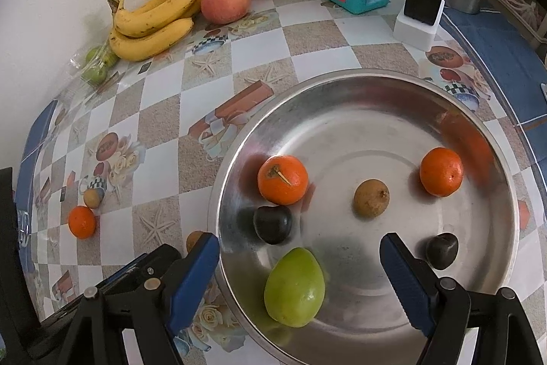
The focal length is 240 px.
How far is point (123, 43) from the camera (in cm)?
25.7
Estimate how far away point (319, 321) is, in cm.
14.8
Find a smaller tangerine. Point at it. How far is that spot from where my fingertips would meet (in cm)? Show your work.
Where the fingertips would meet: at (299, 237), depth ~ 12.9 cm
Smaller tangerine: at (283, 181), depth ~ 15.7 cm
Forward = object depth - fingertip depth = 15.7 - 12.9 = 2.8 cm
Right of the fingertips ~ -1.1 cm
Down from the fingertips ~ -3.1 cm
Straight-line distance = sqrt(forward**2 + right**2 + down**2) = sqrt(2.8**2 + (-1.1)**2 + (-3.1)**2) = 4.3 cm
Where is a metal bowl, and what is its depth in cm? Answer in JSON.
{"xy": [355, 126], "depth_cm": 19.3}
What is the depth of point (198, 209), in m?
0.192
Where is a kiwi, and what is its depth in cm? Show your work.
Location: (372, 195)
Edges: (367, 218), (375, 179)
Apparent span = sqrt((375 - 367)**2 + (218 - 179)**2) = 40 px
True span ~ 2.7 cm
Depth = focal length * true span / apparent span = 240 * 2.7 / 40 = 16.2 cm
